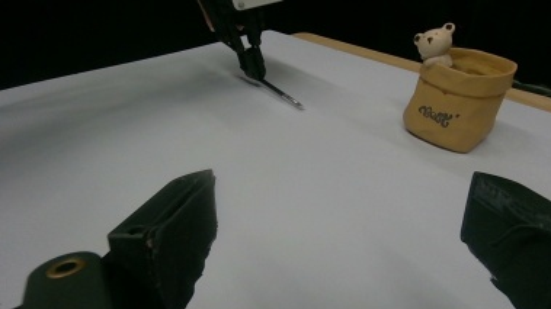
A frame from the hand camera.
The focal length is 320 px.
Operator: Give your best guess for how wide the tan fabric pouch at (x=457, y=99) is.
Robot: about 7.4 centimeters
